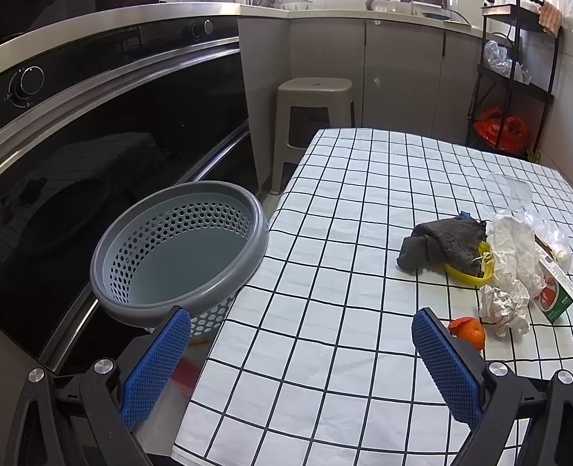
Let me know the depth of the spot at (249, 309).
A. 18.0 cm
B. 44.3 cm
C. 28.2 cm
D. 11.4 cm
C
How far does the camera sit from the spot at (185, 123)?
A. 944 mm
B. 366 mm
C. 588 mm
C
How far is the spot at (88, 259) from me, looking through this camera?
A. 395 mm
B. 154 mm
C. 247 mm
A
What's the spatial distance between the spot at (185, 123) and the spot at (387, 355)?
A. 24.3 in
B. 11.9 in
A
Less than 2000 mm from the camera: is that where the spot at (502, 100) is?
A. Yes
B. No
A
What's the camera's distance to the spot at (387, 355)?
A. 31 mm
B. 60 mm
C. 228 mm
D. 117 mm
C
